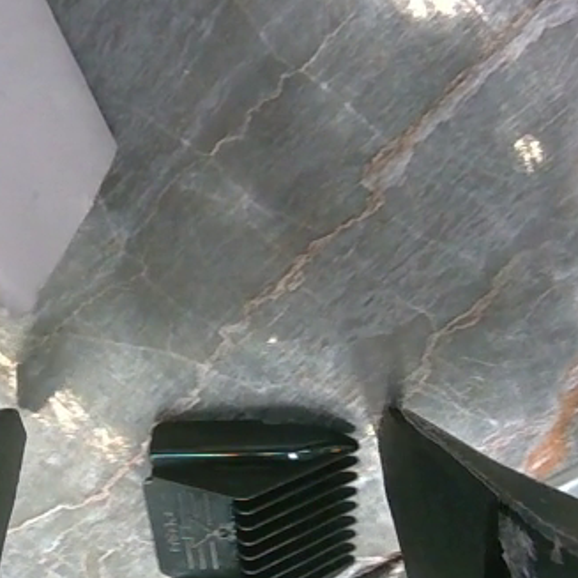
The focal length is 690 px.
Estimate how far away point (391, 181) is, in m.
0.123
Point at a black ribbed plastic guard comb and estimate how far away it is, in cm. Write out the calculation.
Position in the image: (251, 501)
Endpoints: (149, 515), (352, 515)
Apparent size = 352 − 149 = 203 px
Physical size ≈ 4.7 cm
Depth = focal length × physical size ÷ apparent size = 690 × 4.7 ÷ 203 = 16.0 cm
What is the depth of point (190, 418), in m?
0.154
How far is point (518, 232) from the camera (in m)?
0.126
